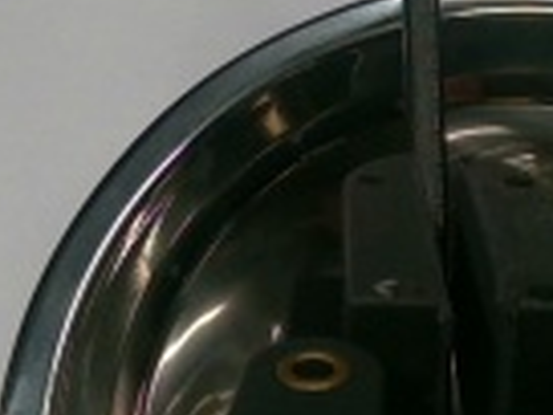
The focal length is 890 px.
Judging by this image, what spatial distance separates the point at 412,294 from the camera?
7.5 cm

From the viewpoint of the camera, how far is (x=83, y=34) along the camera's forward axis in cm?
22.8

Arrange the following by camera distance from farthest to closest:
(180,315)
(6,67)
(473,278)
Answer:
(6,67), (180,315), (473,278)

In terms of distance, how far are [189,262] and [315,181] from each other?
0.082ft

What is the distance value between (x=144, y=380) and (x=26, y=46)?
0.125 m

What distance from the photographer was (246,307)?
0.146 metres

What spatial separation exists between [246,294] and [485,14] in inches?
2.36

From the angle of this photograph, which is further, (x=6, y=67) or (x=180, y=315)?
(x=6, y=67)

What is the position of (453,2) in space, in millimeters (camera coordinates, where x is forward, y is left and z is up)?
(142, -29, 34)

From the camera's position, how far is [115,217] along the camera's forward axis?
0.451 feet

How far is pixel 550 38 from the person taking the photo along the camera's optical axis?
0.462 feet

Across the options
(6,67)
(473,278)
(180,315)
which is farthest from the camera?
(6,67)

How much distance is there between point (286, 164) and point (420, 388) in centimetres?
7.7

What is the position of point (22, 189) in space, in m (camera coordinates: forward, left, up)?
(0.207, 0.058, 0.004)

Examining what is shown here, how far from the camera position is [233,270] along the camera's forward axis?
0.145m

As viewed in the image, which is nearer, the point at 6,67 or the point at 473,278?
the point at 473,278

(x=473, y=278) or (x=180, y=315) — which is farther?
(x=180, y=315)

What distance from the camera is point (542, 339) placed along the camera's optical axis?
0.070 metres

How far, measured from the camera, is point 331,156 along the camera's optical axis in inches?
5.91

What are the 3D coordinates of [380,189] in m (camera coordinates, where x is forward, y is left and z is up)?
(0.094, -0.011, 0.002)

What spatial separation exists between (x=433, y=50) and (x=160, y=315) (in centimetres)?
6.1

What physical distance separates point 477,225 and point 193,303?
6.6cm

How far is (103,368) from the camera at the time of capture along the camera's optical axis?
133 millimetres
